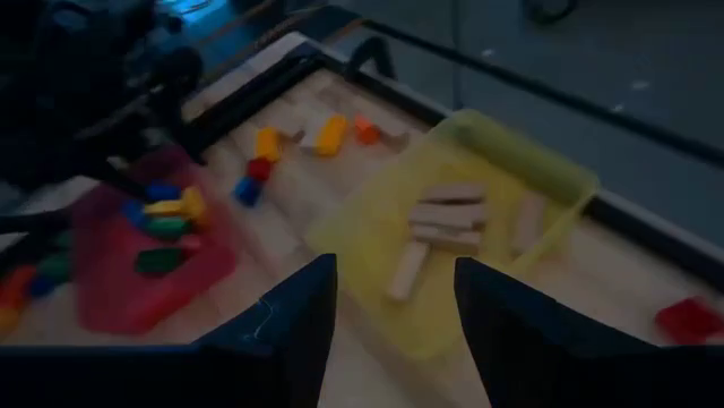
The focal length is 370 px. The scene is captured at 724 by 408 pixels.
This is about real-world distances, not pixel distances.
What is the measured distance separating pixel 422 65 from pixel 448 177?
174.7 cm

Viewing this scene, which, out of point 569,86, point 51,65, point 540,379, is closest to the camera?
point 540,379

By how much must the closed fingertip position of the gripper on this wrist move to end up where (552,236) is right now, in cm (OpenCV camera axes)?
(16.6, 1.0, 23.5)

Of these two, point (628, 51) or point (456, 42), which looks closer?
point (628, 51)

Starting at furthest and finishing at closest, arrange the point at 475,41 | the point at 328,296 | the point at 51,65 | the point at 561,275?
the point at 475,41 → the point at 561,275 → the point at 51,65 → the point at 328,296

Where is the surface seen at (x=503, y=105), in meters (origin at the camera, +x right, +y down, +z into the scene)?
(0.651, -0.467, 1.717)

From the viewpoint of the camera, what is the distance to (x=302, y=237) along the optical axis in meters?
0.49

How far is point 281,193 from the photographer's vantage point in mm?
548

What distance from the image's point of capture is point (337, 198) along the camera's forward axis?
515mm

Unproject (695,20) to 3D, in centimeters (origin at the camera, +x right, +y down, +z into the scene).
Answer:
(155.9, -87.1, 172.3)

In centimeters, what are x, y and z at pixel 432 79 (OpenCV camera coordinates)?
(36.0, -66.9, 195.4)

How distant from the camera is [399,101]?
58.3 centimetres

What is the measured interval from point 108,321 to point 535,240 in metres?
0.49

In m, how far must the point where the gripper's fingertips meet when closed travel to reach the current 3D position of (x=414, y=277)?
0.30

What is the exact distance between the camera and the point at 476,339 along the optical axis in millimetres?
90

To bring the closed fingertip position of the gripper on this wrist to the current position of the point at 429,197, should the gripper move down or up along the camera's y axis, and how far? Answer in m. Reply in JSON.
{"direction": "up", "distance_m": 0.028}

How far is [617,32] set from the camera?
1.81 metres

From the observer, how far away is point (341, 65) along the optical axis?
0.68 metres

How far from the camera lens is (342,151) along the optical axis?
56.7cm

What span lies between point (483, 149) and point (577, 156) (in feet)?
3.97

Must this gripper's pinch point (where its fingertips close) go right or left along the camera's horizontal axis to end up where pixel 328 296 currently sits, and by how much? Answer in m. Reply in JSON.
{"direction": "left", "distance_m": 0.020}

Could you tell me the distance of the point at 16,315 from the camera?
533 mm

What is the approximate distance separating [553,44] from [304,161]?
1849 mm

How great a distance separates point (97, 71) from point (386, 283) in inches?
13.31

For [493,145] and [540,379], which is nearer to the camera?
[540,379]

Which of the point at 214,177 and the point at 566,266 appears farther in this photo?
the point at 214,177

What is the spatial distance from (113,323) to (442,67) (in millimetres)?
1935
